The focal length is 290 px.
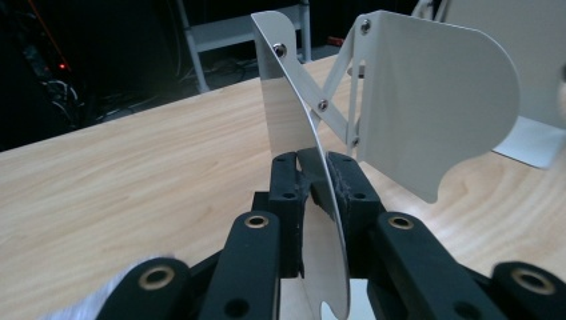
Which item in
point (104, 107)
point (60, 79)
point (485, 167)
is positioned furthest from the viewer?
point (104, 107)

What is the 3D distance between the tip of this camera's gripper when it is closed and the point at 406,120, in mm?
100

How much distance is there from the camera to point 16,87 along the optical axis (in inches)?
40.65

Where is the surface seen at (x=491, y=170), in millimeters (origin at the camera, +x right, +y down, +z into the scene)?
(207, 9, 285)

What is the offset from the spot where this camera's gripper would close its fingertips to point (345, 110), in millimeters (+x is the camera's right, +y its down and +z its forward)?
(72, -69, 275)

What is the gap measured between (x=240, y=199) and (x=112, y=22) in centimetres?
148.4

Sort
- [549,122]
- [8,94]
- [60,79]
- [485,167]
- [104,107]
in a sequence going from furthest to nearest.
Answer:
[104,107]
[60,79]
[8,94]
[549,122]
[485,167]

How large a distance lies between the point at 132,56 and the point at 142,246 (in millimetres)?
1489

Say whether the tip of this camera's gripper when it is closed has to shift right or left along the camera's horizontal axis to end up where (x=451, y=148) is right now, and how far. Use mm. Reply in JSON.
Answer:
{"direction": "right", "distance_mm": 88}

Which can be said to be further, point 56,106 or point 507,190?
point 56,106

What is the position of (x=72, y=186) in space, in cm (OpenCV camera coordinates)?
(-23.1, 2.8, 31.6)

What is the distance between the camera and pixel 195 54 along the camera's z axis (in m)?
1.626

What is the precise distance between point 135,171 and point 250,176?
0.441 feet

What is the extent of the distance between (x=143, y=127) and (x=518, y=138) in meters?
0.457

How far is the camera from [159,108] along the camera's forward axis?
431 millimetres

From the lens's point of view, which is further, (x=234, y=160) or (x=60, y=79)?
(x=60, y=79)

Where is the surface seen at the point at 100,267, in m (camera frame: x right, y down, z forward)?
(-0.151, 0.089, 0.238)

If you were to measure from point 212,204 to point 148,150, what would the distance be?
134 mm

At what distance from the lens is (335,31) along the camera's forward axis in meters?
2.162

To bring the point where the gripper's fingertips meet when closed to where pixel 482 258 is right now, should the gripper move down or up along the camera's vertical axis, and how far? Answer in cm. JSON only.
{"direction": "down", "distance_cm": 7.2}

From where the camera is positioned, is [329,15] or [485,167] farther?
[329,15]

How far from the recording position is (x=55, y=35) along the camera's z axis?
143.3 cm

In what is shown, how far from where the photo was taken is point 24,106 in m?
1.064

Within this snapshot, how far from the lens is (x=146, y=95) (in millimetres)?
1607

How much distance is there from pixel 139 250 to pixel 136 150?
15.2 centimetres

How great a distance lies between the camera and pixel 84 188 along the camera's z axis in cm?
31.2

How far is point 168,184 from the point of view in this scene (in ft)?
1.006
